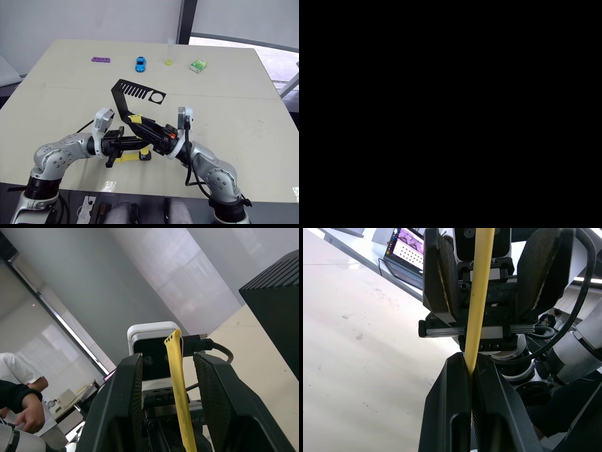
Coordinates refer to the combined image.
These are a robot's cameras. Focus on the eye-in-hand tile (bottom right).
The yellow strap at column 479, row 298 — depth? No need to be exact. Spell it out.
three inches

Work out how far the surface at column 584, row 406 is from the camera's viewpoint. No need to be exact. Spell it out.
eleven inches

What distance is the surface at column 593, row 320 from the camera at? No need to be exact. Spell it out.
ten inches

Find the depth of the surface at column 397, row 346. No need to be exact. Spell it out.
fourteen inches

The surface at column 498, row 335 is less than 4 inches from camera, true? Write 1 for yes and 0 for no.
0

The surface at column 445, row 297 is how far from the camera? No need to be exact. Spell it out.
three inches

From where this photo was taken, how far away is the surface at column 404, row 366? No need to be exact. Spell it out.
twelve inches

